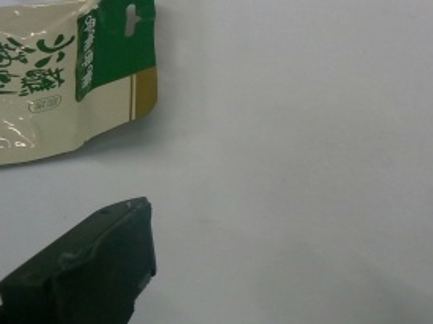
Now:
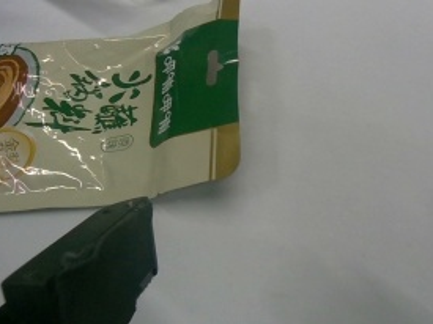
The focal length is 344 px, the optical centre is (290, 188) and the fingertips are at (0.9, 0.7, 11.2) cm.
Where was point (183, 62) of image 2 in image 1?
[102, 18]
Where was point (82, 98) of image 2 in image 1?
[6, 64]
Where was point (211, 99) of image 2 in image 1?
[129, 49]
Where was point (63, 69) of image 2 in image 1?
out of view
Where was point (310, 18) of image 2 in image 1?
out of view
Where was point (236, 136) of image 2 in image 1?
[154, 78]
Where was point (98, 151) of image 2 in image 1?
[26, 112]
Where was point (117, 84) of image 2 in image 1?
[43, 49]
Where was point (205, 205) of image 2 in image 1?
[133, 150]
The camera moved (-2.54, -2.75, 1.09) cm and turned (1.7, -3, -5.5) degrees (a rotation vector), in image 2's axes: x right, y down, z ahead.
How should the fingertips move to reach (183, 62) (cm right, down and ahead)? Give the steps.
Same point in image 1: (102, 18)
Lens distortion: small
Without the rotation = (102, 18) rotated by (-1.7, 3, 5.5) degrees = (143, 19)
Parallax in y = 19 − 62 = -43 px
Pixels from centre = 19 − 188 = -169 px
Depth = (focal length × move down − pixels from centre × move ahead) / parallax = (344 × (-2.75) − (-169) × 1.09) / (-43) = (-946 − (-184.21)) / (-43) = -761.79 / (-43) = 17.7 cm
Right of the camera ≈ -5.6 cm
Down from the camera ≈ -6.6 cm
From the fingertips = (right, down, depth) − fingertips = (-5.6, -6.6, 17.7) − (0.9, 0.7, 11.2) = (-6.5, -7.3, 6.5) cm
Would the fingertips close on that exact spot? no
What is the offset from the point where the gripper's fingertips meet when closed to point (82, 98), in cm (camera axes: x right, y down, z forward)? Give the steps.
Same point in image 1: (6, 64)
Lens distortion: small
Without the rotation = (6, 64) rotated by (-1.7, 3, 5.5) degrees = (50, 56)
Parallax in y = 56 − 98 = -42 px
Pixels from centre = 56 − 188 = -132 px
Depth = (focal length × move down − pixels from centre × move ahead) / parallax = (344 × (-2.75) − (-132) × 1.09) / (-42) = (-946 − (-143.88)) / (-42) = -802.12 / (-42) = 19.1 cm
Right of the camera ≈ -11.7 cm
Down from the camera ≈ -5.1 cm
From the fingertips = (right, down, depth) − fingertips = (-11.7, -5.1, 19.1) − (0.9, 0.7, 11.2) = (-12.6, -5.8, 7.9) cm
Would the fingertips close on that exact spot? no
